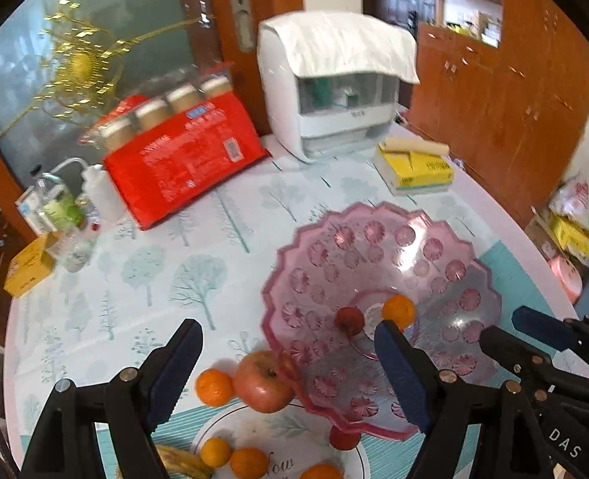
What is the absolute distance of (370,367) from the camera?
251 mm

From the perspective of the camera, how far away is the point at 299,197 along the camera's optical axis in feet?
1.450

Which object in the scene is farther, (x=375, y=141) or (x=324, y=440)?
(x=375, y=141)

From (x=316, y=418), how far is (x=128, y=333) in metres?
0.280

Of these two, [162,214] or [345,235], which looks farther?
[162,214]

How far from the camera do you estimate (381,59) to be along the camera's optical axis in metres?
0.348

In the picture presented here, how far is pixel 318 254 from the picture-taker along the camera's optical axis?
31.0cm

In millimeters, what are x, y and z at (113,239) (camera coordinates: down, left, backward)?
(-6, 356, -413)

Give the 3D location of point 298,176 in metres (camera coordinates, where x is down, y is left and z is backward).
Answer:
(-0.121, -0.008, -0.480)

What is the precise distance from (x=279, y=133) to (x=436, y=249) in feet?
1.255

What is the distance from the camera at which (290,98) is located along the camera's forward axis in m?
0.386

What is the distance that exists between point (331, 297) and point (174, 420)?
0.819 ft

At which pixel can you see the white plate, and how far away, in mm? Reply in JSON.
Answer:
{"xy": [353, 458], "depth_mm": 192}

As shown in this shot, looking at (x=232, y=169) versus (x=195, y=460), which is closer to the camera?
(x=195, y=460)

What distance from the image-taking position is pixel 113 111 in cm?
33.1

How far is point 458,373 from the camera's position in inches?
7.94

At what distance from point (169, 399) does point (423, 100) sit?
2343 mm

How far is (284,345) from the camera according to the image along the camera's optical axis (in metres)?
0.224

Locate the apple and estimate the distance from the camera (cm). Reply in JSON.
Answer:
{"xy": [263, 382], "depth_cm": 20.8}
